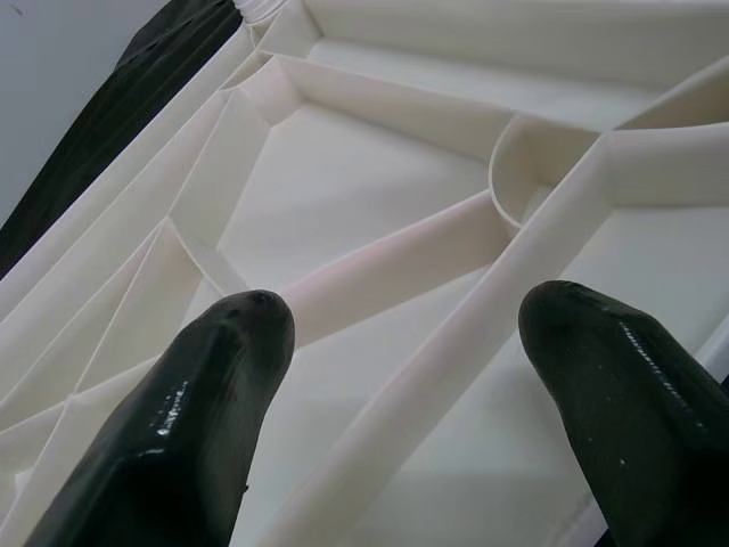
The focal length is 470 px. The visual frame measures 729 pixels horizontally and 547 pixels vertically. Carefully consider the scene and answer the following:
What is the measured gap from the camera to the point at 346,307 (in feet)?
0.490

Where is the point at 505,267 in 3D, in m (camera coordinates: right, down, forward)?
(0.035, -0.001, 0.118)

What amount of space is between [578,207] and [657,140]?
0.96 inches

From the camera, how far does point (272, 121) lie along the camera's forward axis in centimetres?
26.6

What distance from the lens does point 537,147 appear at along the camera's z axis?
0.143 meters

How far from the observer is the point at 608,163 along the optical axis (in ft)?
0.403

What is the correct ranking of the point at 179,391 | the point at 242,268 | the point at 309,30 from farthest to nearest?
the point at 309,30 → the point at 242,268 → the point at 179,391

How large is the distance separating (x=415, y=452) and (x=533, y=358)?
4.0cm

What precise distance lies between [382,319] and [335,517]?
59 mm

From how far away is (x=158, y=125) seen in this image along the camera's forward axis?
11.05 inches

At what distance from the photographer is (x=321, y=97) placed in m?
0.245

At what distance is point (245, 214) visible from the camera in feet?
0.767

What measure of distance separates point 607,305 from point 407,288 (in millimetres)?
77

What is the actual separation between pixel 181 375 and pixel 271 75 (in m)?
0.234

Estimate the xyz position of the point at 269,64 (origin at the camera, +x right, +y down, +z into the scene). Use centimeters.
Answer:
(-5.5, -11.6, 25.9)

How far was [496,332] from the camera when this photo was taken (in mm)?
118

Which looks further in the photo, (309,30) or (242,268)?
(309,30)

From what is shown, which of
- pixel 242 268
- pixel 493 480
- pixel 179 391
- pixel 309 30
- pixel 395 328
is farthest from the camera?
pixel 309 30

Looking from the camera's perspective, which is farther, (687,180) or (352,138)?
(352,138)

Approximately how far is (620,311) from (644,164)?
0.065 m

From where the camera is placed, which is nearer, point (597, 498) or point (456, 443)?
point (597, 498)

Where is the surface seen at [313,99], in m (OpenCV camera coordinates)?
(-0.030, -0.094, 0.254)

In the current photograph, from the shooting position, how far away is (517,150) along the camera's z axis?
0.144 metres
